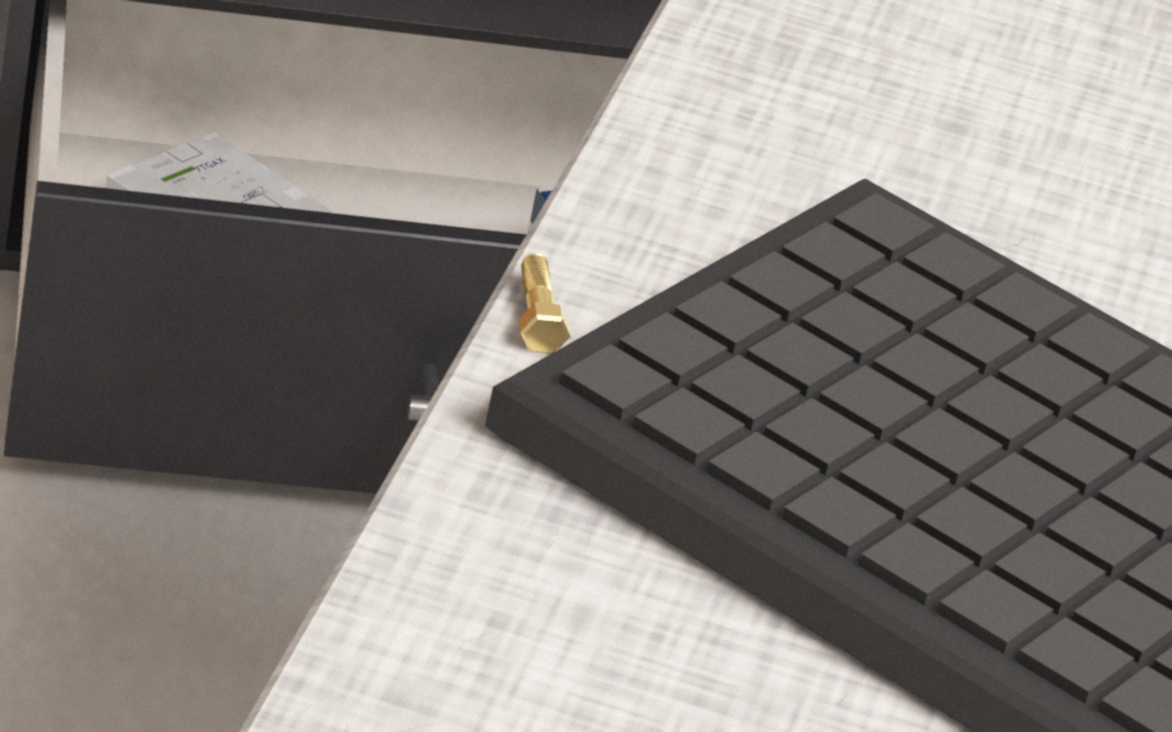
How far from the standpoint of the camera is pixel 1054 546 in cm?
88.1

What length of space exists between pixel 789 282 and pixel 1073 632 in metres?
0.12

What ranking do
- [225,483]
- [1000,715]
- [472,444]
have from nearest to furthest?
[1000,715], [472,444], [225,483]

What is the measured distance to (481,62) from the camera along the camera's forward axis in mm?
2233

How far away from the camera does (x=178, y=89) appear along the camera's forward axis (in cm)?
223.0

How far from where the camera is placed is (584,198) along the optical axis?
3.246 ft

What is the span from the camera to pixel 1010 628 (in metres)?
0.86

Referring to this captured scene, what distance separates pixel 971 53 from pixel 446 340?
3.064ft

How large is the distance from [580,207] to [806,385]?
9.5 cm

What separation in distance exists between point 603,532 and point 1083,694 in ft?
0.34

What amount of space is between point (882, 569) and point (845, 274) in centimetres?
10.3

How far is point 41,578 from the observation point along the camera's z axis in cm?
196.6

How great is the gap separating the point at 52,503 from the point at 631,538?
1152 millimetres

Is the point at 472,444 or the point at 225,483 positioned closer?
the point at 472,444

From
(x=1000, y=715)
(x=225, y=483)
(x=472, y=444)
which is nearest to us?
(x=1000, y=715)

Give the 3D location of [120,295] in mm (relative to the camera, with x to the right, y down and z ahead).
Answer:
(-205, -31, 1967)

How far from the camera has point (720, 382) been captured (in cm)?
90.8

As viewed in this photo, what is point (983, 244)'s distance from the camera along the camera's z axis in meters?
0.97

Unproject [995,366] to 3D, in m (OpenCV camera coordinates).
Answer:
(0.086, 0.000, 0.936)

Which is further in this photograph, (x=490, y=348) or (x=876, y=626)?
(x=490, y=348)

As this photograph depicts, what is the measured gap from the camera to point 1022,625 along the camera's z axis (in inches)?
33.77

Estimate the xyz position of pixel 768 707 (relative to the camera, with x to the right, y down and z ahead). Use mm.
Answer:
(35, 65, 851)

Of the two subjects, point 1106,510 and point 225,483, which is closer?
point 1106,510
